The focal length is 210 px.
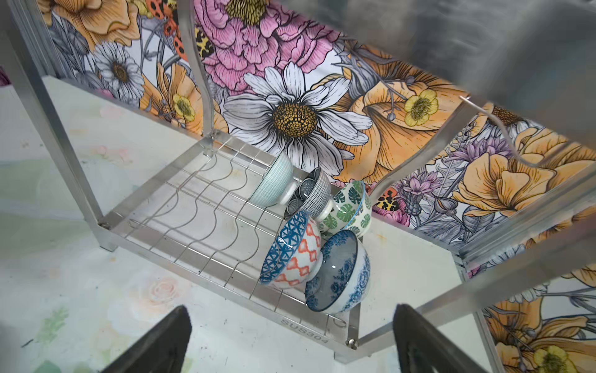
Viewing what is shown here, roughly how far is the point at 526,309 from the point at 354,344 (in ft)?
1.445

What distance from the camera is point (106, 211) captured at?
1.138 feet

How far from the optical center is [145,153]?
1.478 ft

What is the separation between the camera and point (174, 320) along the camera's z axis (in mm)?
82

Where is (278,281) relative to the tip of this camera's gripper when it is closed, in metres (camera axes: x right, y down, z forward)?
(-0.016, 0.048, 0.167)

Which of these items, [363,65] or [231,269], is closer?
[231,269]

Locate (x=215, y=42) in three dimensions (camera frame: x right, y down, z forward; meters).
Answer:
(-0.155, -0.293, 0.421)

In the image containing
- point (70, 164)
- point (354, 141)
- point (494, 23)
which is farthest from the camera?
point (354, 141)

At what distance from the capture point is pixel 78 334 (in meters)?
0.245

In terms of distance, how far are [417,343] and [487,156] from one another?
1.697ft

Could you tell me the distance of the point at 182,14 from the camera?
27.8 cm

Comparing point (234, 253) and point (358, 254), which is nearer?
point (358, 254)

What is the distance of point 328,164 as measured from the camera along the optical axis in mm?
531

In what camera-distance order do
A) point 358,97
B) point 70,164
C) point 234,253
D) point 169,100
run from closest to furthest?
point 70,164 → point 234,253 → point 358,97 → point 169,100

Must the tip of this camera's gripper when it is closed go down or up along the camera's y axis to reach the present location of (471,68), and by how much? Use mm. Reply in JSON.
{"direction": "up", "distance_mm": 96}

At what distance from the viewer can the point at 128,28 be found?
44.8 cm

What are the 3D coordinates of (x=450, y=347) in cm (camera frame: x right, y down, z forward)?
(5.1, 4.5, 6.6)

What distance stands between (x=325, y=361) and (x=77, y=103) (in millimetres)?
724

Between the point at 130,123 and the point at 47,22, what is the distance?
0.280 metres

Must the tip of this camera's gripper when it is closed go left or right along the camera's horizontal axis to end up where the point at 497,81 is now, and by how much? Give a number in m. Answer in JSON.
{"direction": "right", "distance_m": 0.078}

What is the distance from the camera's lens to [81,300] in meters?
0.266

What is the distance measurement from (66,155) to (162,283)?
7.49 inches

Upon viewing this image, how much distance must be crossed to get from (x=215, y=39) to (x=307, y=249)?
1.400 feet

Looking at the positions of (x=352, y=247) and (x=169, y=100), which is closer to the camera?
(x=352, y=247)

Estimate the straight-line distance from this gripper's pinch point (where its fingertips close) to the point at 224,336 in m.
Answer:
0.249

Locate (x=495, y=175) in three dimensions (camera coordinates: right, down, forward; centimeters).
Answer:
(43.7, -4.5, 44.6)

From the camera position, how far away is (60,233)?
30.7 cm
